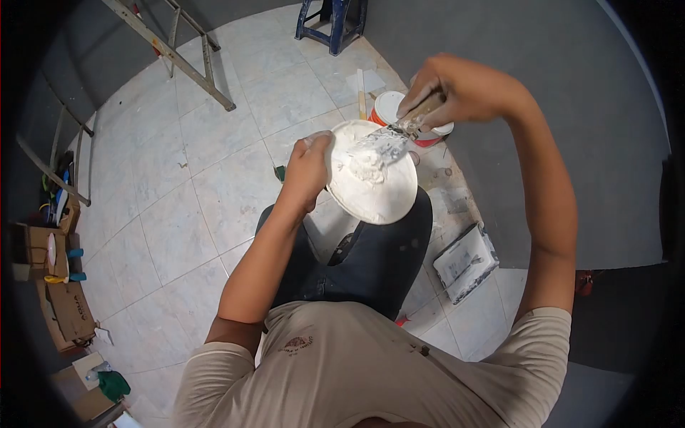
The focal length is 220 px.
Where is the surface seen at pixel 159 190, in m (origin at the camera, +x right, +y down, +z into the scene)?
(-0.911, -0.098, 0.803)

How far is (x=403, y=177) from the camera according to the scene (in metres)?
0.381

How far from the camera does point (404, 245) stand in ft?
1.639

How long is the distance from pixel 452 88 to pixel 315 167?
7.89 inches

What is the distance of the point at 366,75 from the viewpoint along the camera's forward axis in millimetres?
1039

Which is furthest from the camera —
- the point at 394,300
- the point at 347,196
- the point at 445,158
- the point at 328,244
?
the point at 445,158

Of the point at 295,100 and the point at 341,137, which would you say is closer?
the point at 341,137

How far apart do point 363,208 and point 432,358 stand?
250mm

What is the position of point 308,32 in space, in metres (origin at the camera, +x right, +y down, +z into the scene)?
(-0.200, -1.041, 0.952)

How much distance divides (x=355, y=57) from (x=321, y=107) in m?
0.443

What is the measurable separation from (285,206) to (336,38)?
45.12 inches

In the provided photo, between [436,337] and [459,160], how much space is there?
93.5 centimetres

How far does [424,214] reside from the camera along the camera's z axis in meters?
0.515

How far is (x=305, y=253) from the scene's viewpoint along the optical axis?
0.614 m

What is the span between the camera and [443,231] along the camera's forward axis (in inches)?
39.20

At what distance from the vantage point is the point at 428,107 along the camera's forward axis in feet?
0.755

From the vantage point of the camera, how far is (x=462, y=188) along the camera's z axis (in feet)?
3.393

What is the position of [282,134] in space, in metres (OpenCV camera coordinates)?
(-0.275, -0.349, 0.934)

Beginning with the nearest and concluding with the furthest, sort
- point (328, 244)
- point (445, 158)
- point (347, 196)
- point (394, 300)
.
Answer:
point (347, 196) → point (394, 300) → point (328, 244) → point (445, 158)

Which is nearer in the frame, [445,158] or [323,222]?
[323,222]

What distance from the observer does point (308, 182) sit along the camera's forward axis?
0.941 ft

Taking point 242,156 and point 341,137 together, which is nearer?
point 341,137

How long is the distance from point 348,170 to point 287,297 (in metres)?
0.389
